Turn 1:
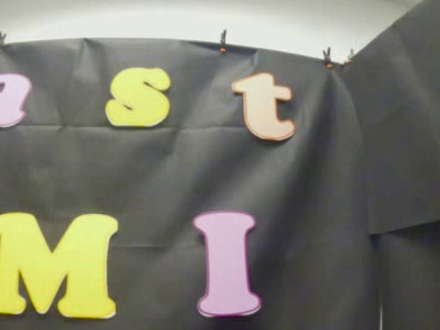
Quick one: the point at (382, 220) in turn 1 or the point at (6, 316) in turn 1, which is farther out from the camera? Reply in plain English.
The point at (382, 220) in turn 1 is the more distant one.

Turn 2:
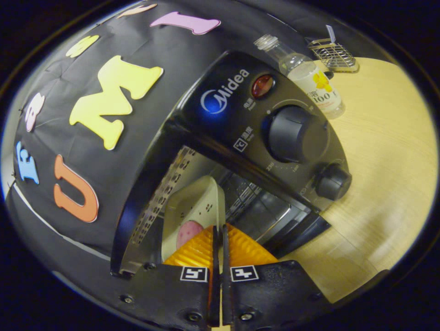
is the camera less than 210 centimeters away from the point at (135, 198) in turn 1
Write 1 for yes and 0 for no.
1

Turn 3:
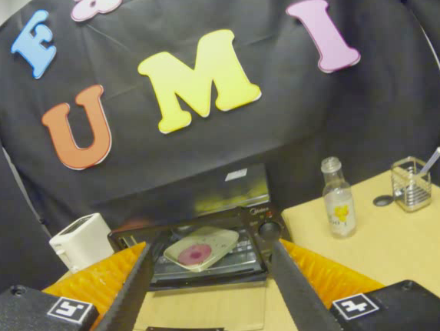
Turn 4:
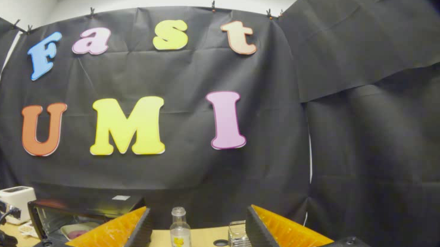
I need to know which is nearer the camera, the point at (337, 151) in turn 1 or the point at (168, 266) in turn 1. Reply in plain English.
The point at (168, 266) in turn 1 is closest.

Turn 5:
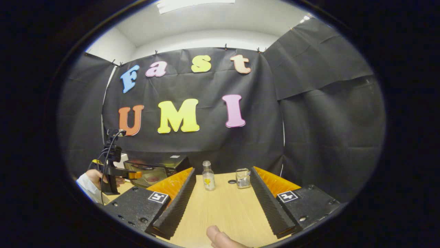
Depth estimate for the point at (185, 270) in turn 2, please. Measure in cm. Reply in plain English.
5.9 centimeters or so.

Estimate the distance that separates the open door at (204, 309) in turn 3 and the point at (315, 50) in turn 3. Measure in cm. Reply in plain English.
Best guess: 86.1 centimeters.

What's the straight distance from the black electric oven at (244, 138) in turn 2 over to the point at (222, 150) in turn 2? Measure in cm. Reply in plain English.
About 1.3 centimeters apart.

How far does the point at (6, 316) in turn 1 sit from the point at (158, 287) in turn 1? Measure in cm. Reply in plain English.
Just about 42.5 centimeters.

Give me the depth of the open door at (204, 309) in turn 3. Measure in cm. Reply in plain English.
40.0 centimeters or so.

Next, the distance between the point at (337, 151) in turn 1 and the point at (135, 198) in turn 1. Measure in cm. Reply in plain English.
Estimated: 66.0 centimeters.

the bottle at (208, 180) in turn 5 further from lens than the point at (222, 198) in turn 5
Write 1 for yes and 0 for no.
1

